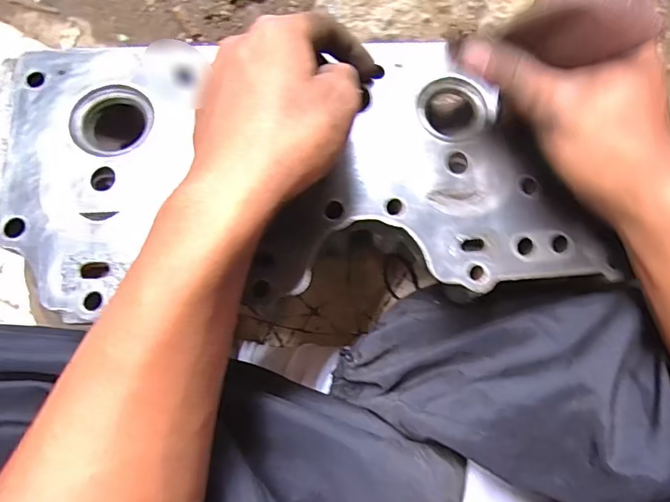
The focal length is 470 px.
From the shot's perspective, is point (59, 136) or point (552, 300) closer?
point (59, 136)

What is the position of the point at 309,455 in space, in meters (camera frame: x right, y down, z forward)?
(-0.014, 0.123, 0.283)

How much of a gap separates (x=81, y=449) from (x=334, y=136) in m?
0.17

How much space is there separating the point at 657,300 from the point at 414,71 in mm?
200

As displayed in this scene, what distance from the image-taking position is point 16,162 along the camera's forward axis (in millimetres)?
283

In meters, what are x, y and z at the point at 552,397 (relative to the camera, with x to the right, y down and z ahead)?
(0.123, 0.083, 0.254)

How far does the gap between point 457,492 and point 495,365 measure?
8.5 centimetres

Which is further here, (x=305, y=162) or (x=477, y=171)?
(x=477, y=171)

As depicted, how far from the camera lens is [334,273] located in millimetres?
430

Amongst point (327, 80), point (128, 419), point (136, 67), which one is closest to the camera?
point (128, 419)

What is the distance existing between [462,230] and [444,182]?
3.3 centimetres

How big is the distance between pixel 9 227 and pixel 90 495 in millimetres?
159

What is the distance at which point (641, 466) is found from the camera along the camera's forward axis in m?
0.23

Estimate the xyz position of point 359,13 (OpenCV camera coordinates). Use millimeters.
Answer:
(21, -198, 389)

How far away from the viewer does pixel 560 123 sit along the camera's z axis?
22.4cm

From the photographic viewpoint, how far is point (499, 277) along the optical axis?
10.51 inches

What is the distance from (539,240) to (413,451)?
15.3cm

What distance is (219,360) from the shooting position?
22.5cm

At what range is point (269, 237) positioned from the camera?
27.1 cm

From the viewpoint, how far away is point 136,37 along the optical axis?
0.41m

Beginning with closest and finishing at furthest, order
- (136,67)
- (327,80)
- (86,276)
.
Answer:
(327,80) → (86,276) → (136,67)

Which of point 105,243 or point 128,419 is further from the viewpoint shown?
point 105,243

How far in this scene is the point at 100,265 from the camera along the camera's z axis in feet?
0.89
